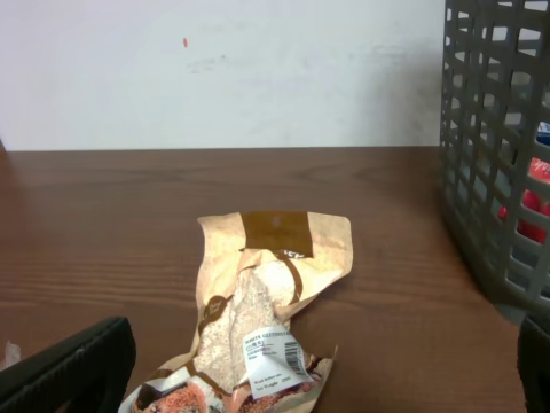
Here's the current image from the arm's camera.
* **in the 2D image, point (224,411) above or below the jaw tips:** below
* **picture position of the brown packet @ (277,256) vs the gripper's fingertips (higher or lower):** higher
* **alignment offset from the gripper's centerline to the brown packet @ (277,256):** left by 28 millimetres, down by 113 millimetres
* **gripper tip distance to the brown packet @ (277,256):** 238 millimetres
